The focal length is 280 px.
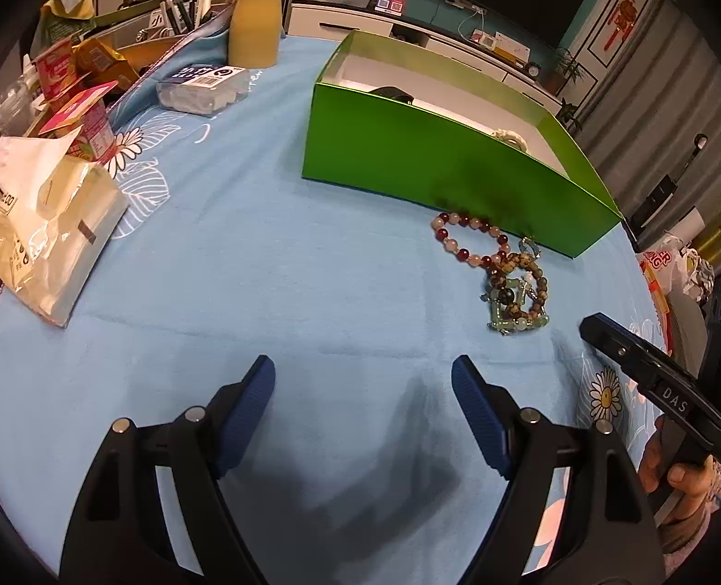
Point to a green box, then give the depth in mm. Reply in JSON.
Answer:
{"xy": [435, 145], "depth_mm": 148}

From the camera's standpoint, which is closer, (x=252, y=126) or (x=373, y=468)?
(x=373, y=468)

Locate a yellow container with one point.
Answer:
[254,32]

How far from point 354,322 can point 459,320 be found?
2.52 inches

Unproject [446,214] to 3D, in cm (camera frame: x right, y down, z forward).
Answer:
(6.2, -5.6, 19.2)

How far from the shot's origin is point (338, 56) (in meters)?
0.167

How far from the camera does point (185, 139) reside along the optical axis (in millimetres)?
172

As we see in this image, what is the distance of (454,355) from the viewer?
0.492ft

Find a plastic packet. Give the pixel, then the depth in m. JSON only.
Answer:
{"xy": [204, 87], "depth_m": 0.168}

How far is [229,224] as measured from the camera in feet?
0.495

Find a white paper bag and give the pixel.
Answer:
(45, 222)

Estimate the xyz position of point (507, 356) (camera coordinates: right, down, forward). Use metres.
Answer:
(0.093, 0.041, 0.158)

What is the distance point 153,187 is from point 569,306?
34.0cm

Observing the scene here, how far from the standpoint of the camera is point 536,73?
1308mm

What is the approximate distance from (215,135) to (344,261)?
0.509 feet

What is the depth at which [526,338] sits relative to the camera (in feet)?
0.553

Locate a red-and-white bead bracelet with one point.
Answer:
(470, 238)

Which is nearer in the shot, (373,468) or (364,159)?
(373,468)

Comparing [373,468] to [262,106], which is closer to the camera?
[373,468]

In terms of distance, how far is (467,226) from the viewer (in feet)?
0.662

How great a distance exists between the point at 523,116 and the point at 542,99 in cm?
198.6

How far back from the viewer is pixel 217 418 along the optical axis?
71 mm
